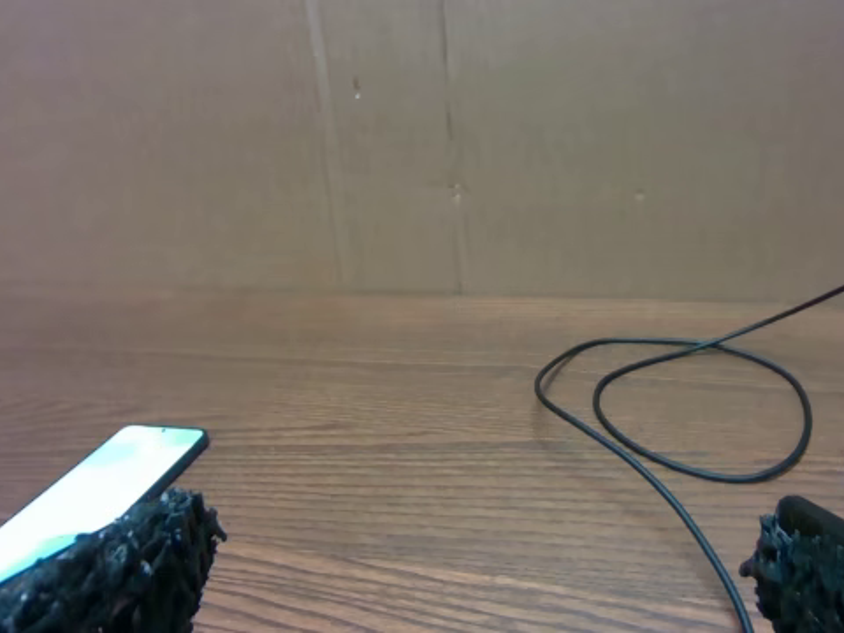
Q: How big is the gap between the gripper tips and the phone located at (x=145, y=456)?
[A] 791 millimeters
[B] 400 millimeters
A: [B]
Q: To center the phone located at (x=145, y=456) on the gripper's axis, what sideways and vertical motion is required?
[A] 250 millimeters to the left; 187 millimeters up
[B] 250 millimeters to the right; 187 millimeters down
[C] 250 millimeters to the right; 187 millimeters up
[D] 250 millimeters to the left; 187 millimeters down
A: [D]
